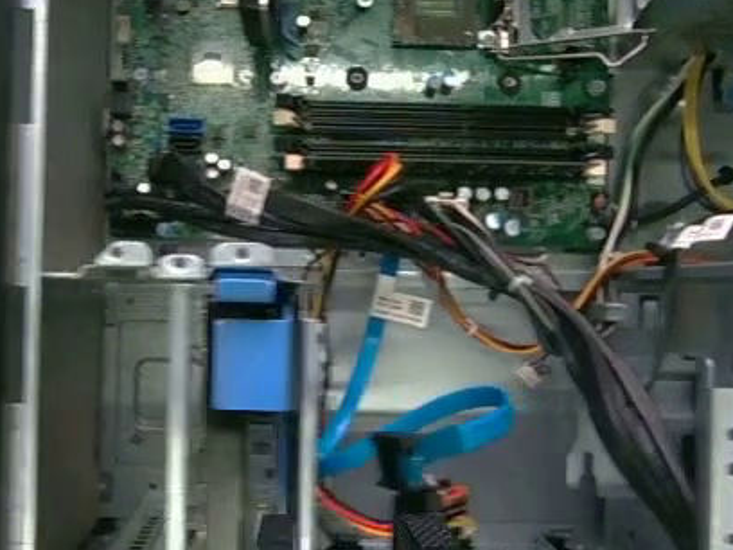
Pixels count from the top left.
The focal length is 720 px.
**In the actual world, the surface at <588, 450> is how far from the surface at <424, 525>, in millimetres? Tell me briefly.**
About 188 mm, straight-line.

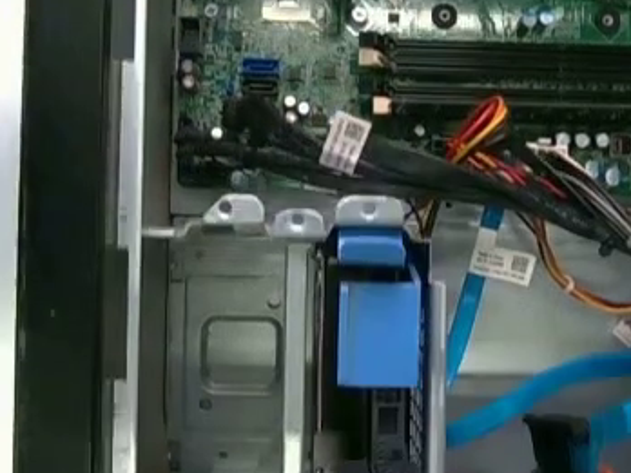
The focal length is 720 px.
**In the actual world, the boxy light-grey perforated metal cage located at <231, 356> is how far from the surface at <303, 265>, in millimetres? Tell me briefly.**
About 164 mm, straight-line.

